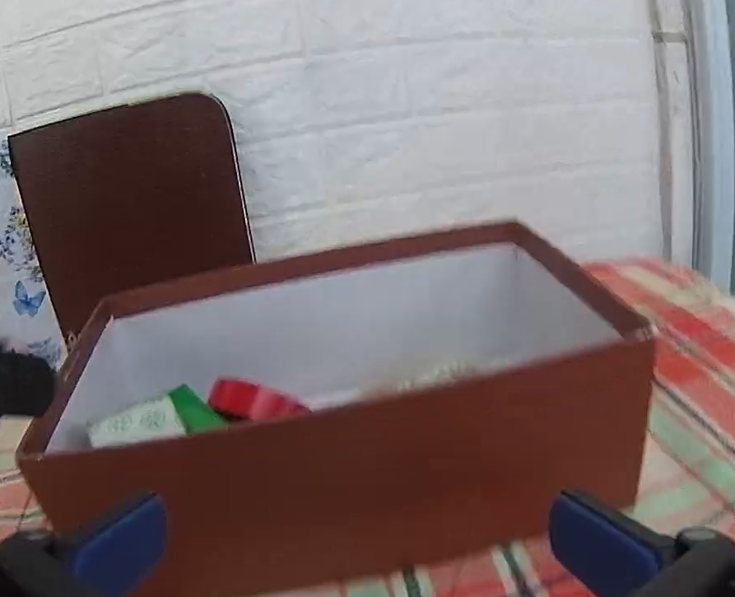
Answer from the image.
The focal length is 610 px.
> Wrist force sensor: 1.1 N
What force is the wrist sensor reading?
The wrist force sensor reads 1.1 N.
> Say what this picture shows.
An open brown box with a white inside sits on a checked cloth, holding a few small items including a red ring-shaped one and a green and white one.
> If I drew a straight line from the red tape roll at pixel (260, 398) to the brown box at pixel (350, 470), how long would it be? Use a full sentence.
The distance separating the red tape roll at pixel (260, 398) and the brown box at pixel (350, 470) is roughly 0.09 m.
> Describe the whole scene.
An open brown box stands on a surface covered with a red, green and cream checked cloth, with a few small items inside it. Behind it are a dark brown chair back and a white wall with a brick pattern. Blue and black gripper fingers show at the bottom left and bottom right.
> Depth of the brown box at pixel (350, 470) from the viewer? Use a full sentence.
The brown box at pixel (350, 470) is at a depth of 0.23 m.
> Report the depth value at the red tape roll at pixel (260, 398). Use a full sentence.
Seen from the camera, the red tape roll at pixel (260, 398) lies at a depth of 0.31 m.
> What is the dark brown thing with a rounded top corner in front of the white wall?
It looks like the back of a chair.
